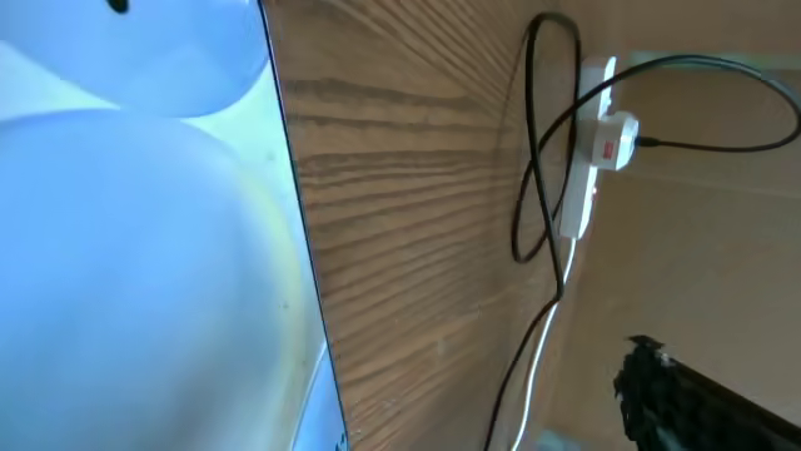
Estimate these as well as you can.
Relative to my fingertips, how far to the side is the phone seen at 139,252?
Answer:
The TCP must translate sideways to align with the phone seen at 139,252, by 5.1cm left.
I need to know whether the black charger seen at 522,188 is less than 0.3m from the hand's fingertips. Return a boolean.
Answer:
true
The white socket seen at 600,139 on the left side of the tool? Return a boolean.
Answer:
false
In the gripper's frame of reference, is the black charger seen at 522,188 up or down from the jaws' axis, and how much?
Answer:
The gripper's vertical error to the black charger seen at 522,188, expressed in its own frame, is 3.8cm down.
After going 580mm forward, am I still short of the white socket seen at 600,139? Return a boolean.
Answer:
false
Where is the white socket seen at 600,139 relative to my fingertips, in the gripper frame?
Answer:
Using the gripper's own axes, the move from the fingertips to the white socket seen at 600,139 is 20.1cm right, 3.0cm down and 33.7cm forward.
